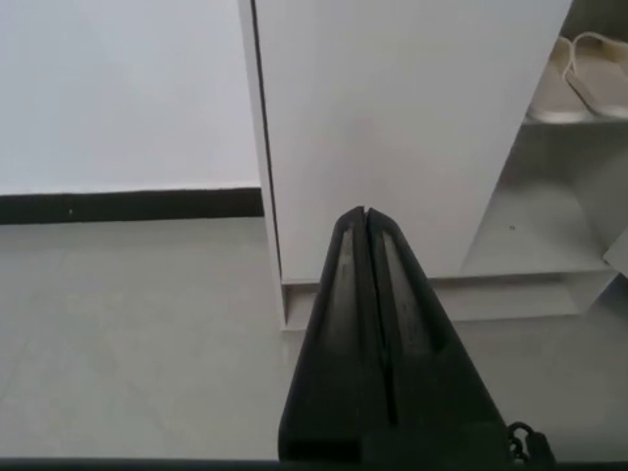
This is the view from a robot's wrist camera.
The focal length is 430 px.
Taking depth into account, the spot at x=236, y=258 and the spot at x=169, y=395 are 7.7 inches apart.
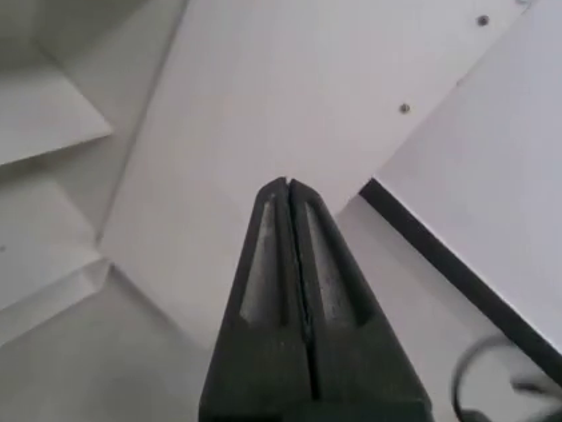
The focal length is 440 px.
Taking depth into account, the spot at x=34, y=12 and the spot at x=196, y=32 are 4.9 inches apart.
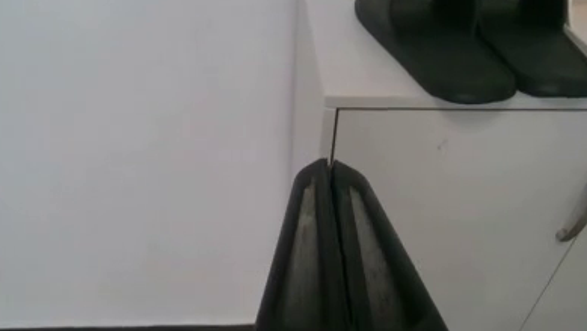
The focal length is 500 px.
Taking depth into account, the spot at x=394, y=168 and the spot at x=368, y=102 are 2.0 inches apart.
